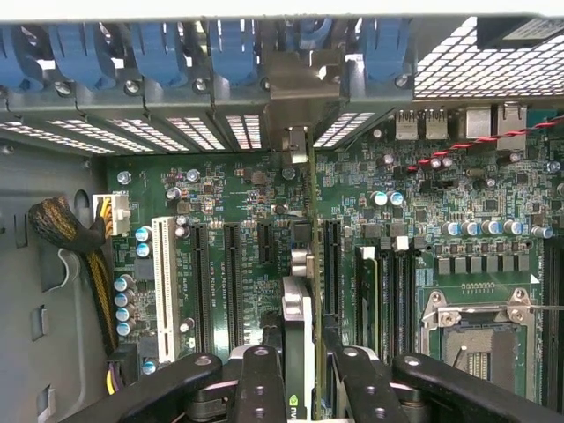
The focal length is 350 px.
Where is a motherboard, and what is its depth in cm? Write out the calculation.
Location: (432, 250)
Opposite edges: (130, 232), (542, 260)
Size in the image = √((542 − 130)² + (260 − 232)²) = 413 px
Physical size ≈ 26.3 cm
Distance = focal length × physical size / size in the image = 350 × 26.3 / 413 = 22.3 cm
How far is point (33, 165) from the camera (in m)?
0.153
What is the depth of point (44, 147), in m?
0.159
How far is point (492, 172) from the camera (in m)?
0.219
